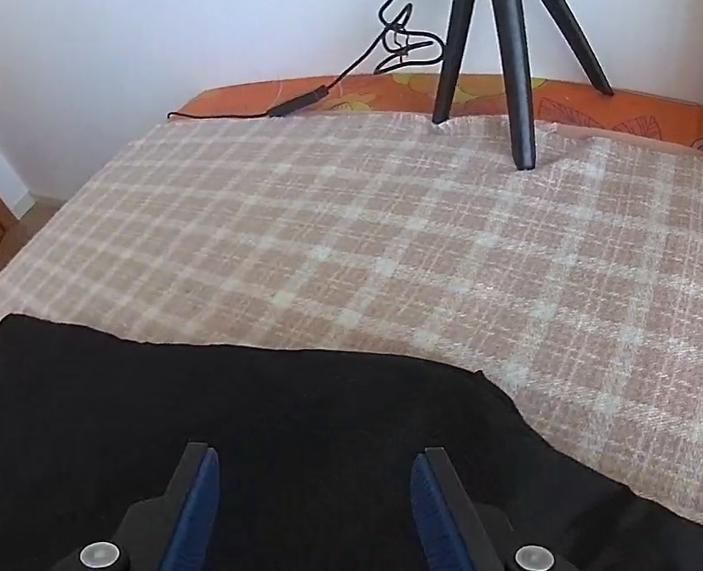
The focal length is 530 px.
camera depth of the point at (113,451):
247 mm
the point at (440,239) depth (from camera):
299 mm
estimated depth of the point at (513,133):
319 mm
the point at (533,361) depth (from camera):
229 mm
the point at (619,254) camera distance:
255 mm
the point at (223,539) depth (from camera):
195 mm
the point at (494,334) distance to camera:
245 mm
